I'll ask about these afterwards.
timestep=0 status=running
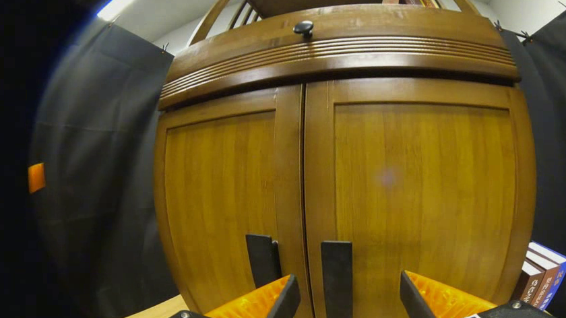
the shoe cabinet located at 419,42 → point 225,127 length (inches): 11.4
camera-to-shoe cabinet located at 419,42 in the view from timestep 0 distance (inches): 7.5
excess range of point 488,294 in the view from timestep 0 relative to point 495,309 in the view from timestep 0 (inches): 3.7
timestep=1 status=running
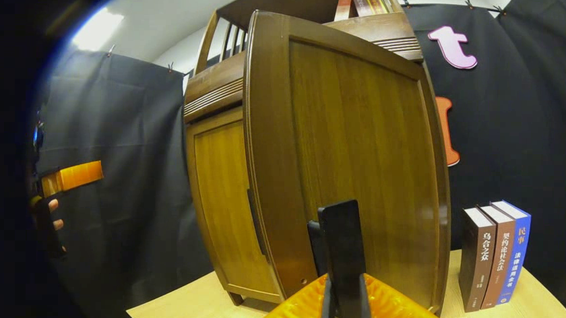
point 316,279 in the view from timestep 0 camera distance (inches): 9.3
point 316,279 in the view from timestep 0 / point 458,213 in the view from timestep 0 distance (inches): 7.8
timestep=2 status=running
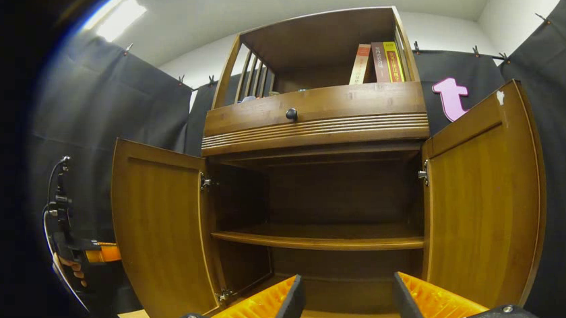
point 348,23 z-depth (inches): 25.9
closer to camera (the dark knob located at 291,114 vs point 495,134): point 495,134
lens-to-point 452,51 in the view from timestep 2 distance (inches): 33.8
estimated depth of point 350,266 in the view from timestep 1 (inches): 5.0
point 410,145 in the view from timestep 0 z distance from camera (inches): 8.0
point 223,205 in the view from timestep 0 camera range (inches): 12.0
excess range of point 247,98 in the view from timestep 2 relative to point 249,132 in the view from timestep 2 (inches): 6.7
